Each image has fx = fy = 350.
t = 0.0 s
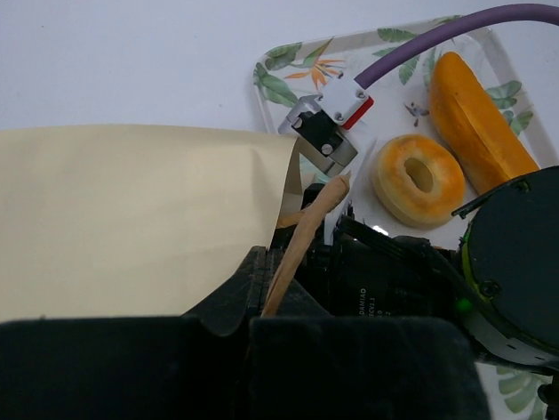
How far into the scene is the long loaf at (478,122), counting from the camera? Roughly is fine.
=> 33 centimetres
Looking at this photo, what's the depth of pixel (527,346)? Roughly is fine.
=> 10 centimetres
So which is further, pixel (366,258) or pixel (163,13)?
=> pixel (163,13)
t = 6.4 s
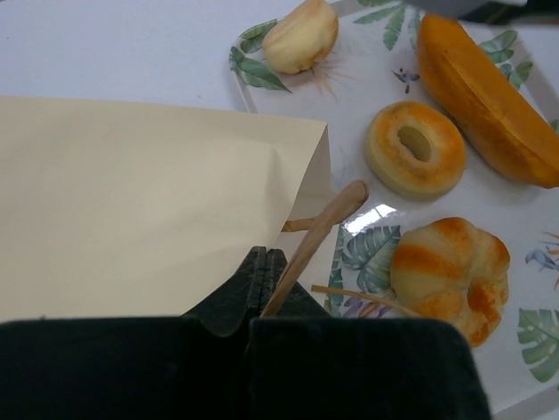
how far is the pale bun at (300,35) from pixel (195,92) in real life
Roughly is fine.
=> 12 centimetres
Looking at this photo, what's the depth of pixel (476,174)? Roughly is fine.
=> 35 centimetres
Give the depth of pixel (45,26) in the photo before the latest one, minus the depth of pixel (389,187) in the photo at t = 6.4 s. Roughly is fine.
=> 6 centimetres
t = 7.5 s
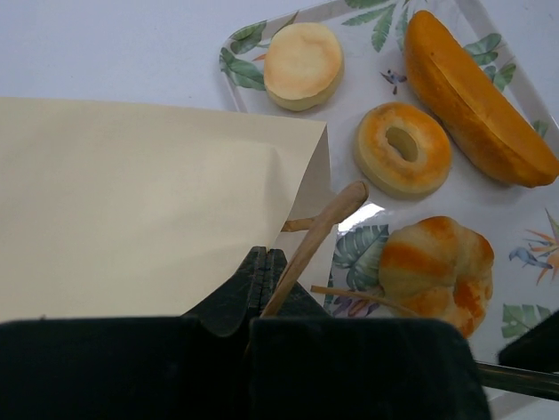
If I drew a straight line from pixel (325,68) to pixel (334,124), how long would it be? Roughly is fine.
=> 6 centimetres
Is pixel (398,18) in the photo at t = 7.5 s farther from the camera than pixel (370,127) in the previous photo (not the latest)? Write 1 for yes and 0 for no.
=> 1
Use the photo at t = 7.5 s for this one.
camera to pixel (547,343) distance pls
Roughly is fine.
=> 16 centimetres
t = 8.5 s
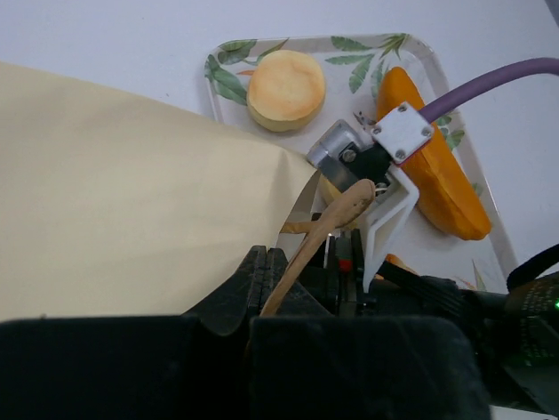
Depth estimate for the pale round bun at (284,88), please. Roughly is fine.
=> 34 centimetres
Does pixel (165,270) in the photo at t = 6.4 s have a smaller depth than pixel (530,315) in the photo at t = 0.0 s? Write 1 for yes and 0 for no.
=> 0
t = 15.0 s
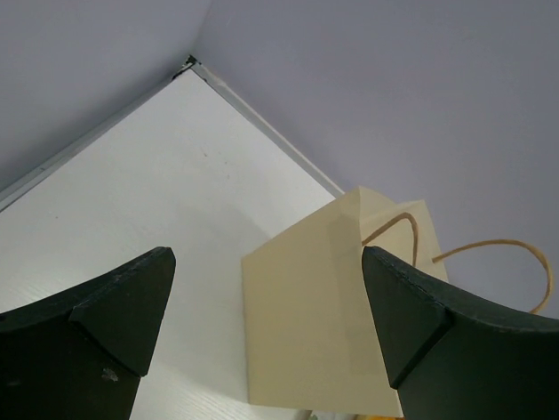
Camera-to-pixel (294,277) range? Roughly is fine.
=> 41 centimetres
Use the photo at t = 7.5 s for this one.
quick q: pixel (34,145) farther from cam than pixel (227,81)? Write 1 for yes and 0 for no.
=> 0
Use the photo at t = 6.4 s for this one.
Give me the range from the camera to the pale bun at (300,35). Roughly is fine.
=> 32 centimetres
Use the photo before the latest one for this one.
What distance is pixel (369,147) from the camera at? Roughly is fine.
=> 15 centimetres
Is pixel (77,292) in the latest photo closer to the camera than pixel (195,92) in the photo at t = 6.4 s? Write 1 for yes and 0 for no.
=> 1
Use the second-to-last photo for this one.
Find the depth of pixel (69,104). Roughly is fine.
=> 27 centimetres
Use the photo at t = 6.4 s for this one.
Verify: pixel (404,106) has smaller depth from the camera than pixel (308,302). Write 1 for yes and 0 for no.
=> 0
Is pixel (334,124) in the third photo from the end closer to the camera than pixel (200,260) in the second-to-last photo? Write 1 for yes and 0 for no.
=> 0
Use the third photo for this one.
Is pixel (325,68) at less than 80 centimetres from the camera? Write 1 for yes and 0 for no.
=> 1
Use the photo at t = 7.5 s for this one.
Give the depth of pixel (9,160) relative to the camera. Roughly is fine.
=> 26 centimetres
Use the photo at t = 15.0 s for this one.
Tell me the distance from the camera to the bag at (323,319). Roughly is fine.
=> 36 centimetres
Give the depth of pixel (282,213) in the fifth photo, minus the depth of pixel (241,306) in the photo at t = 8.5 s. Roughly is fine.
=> 54 centimetres
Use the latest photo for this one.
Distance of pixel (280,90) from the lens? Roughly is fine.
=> 66 centimetres
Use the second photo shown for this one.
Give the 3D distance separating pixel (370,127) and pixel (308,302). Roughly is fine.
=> 27 centimetres
